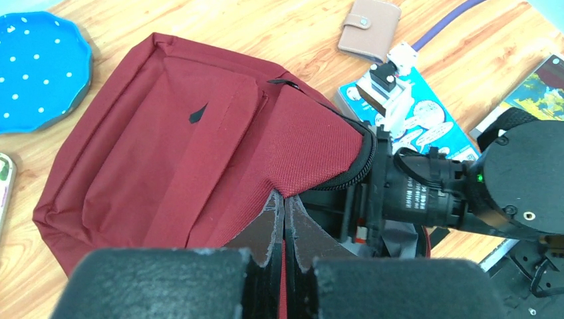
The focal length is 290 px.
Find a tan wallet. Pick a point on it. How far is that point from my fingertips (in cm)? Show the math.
Where the fingertips would meet: at (284, 196), depth ≈ 14.9 cm
Tan wallet: at (372, 18), depth ≈ 45.4 cm
Forward = object depth − fingertip depth = 45.4 − 14.9 = 30.5 cm
Right of the fingertips ≈ 13.8 cm
Down from the fingertips ≈ -24.7 cm
Distance = √(forward² + right² + down²) = √(30.5² + 13.8² + (-24.7)²) = 41.6 cm
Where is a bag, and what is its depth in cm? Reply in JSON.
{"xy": [196, 136], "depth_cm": 36.3}
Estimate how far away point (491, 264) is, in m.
0.383
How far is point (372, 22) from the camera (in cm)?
45.2
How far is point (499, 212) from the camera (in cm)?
14.7
